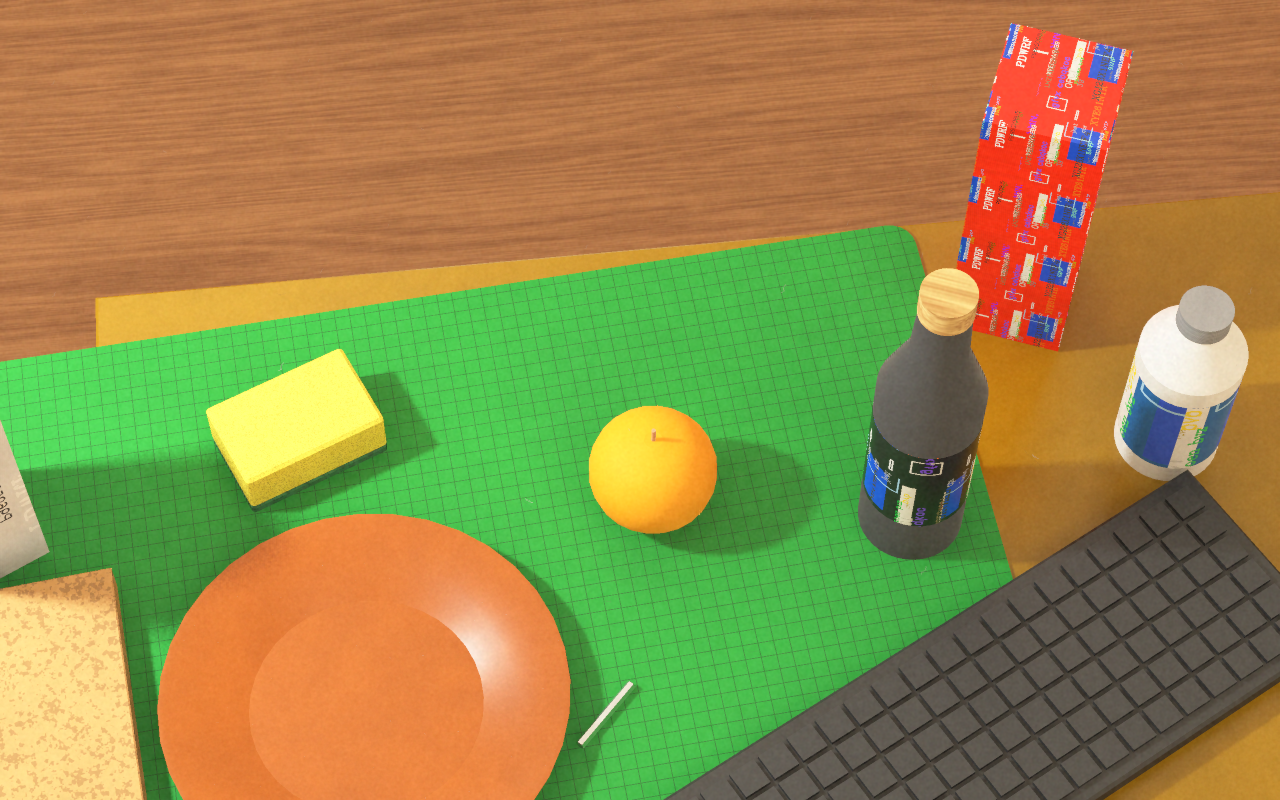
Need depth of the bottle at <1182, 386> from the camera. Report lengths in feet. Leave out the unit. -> 5.1
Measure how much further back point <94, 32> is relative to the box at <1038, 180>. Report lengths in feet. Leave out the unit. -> 4.1
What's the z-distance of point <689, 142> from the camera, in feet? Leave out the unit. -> 8.9
